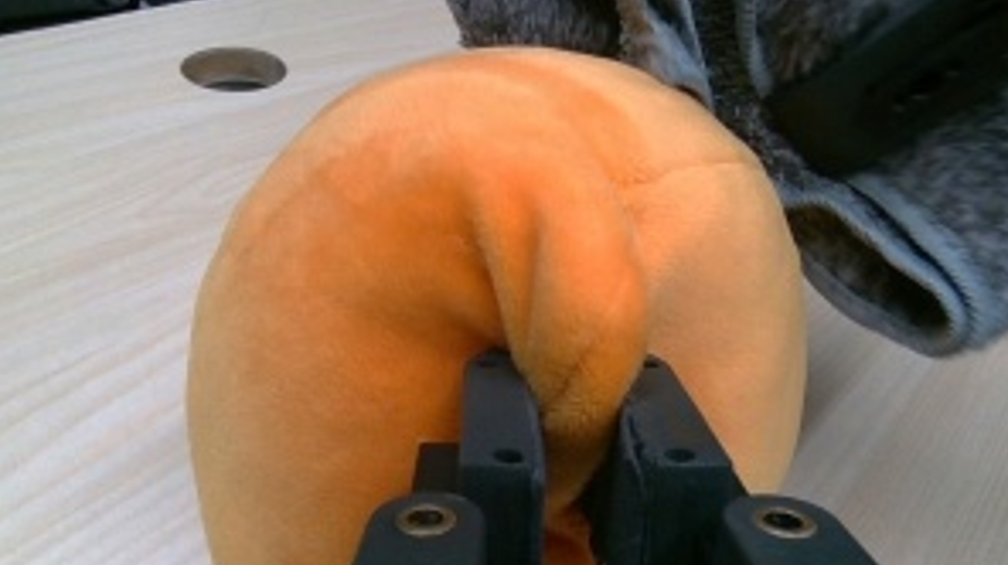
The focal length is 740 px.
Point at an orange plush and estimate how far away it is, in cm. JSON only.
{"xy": [515, 205], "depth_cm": 9.1}
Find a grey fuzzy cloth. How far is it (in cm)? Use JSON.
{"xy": [945, 236], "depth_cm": 14.1}
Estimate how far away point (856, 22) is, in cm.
13.9
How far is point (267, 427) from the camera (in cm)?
11.1
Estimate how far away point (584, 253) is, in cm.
8.9
